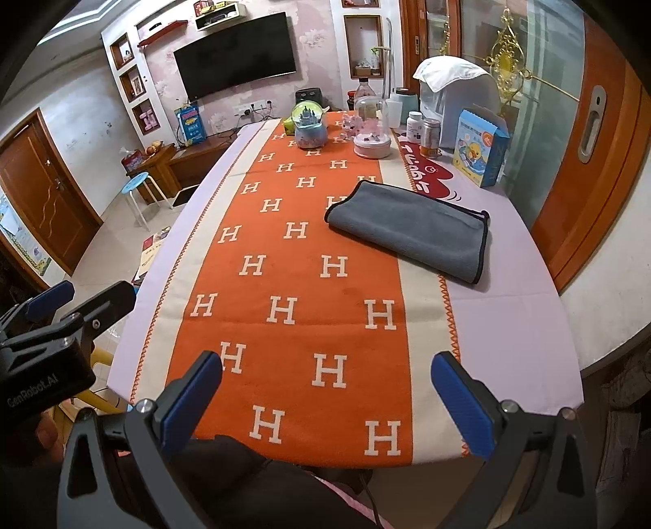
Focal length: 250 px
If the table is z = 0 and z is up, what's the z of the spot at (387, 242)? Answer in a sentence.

The spot at (387, 242) is 1.7 cm above the table.

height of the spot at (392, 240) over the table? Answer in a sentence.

Measured up from the table, the spot at (392, 240) is at 2.1 cm.

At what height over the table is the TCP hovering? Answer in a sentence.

The fingertips are 20.3 cm off the table.

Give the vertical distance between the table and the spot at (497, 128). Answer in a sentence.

Measured up from the table, the spot at (497, 128) is at 17.2 cm.

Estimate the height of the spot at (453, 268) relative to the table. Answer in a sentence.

Measured up from the table, the spot at (453, 268) is at 2.0 cm.

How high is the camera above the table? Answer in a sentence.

The camera is 32.9 cm above the table.

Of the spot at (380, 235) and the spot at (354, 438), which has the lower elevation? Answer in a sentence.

The one that's lower is the spot at (354, 438).

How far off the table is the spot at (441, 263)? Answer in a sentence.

Relative to the table, the height of the spot at (441, 263) is 1.9 cm.

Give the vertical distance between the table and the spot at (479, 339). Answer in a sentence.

Measured up from the table, the spot at (479, 339) is at 0.0 cm.

